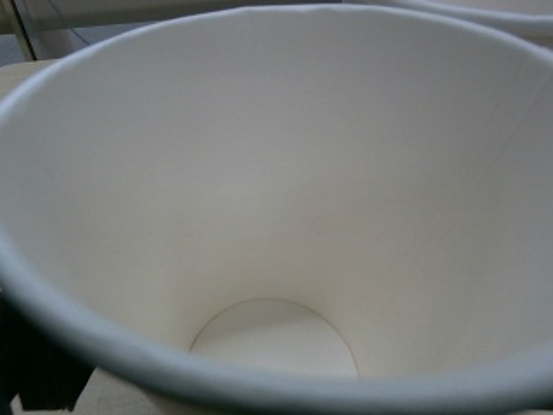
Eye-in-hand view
> How much is the distance from point (232,306) to point (50,23)?
Options: 1.5 m | 2.5 m
1.5 m
> Point (50,23) and point (341,346): which of them is farther from the lens?
Options: point (50,23) | point (341,346)
point (50,23)
> Estimate how far point (341,346) lies from point (42,26) in the physical scene.
Options: 1.0 m | 1.5 m
1.5 m
> i need the depth for point (42,26)
Options: 1.2 m | 2.3 m | 4.3 m
1.2 m
> For this image, is the camera closer to point (92,21) or not, when compared with point (232,306)?
Options: Yes | No
No
